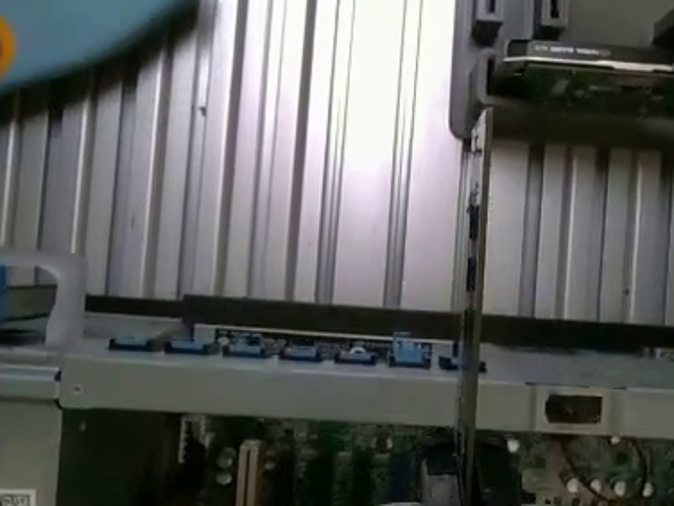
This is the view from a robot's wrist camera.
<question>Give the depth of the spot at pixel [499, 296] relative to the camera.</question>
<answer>The distance from the camera to the spot at pixel [499, 296] is 40.2 centimetres.</answer>
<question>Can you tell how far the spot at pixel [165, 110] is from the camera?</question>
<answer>Relative to the camera, the spot at pixel [165, 110] sits at a depth of 41.4 centimetres.</answer>
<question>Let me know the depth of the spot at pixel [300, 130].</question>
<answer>The range from the camera to the spot at pixel [300, 130] is 41.1 centimetres.</answer>
